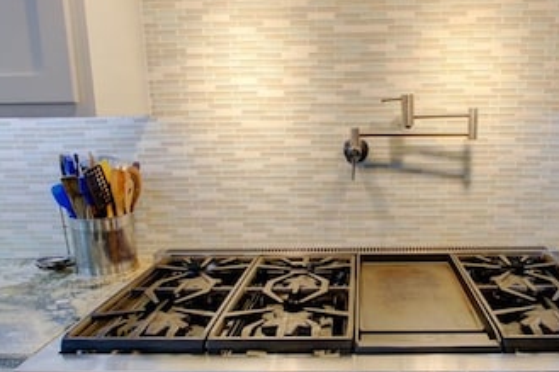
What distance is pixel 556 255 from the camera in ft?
4.46

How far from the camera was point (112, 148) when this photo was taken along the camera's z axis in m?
1.61

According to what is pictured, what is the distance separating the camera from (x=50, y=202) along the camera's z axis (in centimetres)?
167

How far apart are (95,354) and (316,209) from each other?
0.75 meters

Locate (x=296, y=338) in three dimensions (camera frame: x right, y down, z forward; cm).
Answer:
(4, 30, 97)

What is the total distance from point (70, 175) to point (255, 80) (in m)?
0.57

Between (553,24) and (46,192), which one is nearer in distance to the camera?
(553,24)

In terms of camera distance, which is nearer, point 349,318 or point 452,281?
point 349,318

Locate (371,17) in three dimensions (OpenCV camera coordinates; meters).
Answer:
(0.27, -0.48, 1.42)

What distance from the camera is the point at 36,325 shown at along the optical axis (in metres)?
1.18

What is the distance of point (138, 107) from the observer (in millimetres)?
1487

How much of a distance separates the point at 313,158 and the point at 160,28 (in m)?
0.58

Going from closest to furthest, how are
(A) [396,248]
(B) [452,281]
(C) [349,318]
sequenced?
1. (C) [349,318]
2. (B) [452,281]
3. (A) [396,248]

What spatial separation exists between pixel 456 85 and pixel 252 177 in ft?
2.21

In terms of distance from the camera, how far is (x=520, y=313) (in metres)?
1.03

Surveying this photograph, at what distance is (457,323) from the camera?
102 centimetres

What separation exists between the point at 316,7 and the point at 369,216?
0.64 m

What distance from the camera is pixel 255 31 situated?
1481 mm

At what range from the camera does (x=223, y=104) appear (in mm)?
1534

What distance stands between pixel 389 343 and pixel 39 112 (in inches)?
38.4

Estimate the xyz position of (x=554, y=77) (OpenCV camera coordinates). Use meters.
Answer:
(0.81, -0.32, 1.36)

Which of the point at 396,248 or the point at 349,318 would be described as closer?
the point at 349,318

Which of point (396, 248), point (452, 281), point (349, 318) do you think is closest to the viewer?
point (349, 318)
